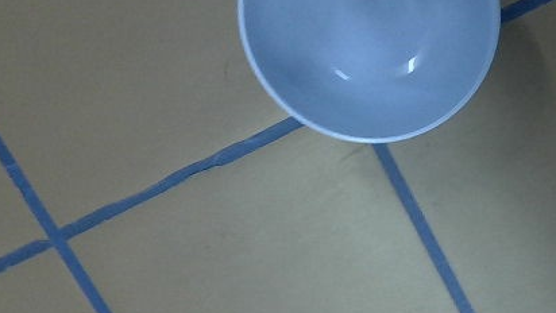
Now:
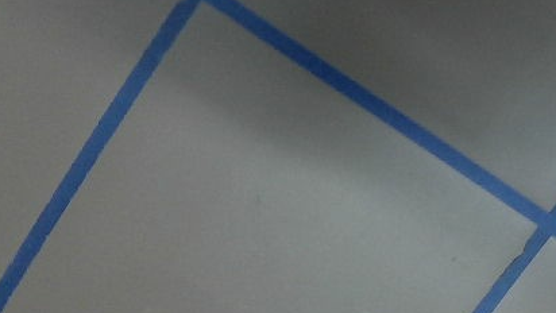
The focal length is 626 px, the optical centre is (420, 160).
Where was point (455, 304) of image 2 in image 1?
out of view
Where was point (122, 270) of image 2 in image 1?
out of view
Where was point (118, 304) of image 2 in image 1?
out of view
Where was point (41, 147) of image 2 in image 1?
out of view
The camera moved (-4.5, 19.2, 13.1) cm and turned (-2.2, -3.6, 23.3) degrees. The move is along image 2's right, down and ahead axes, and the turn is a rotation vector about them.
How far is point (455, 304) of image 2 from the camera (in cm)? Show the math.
Same point in image 1: out of view, so can't triangulate
Depth by eye ≈ 36.9 cm
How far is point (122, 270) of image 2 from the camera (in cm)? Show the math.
Same point in image 1: out of view, so can't triangulate
Depth by eye ≈ 35.4 cm
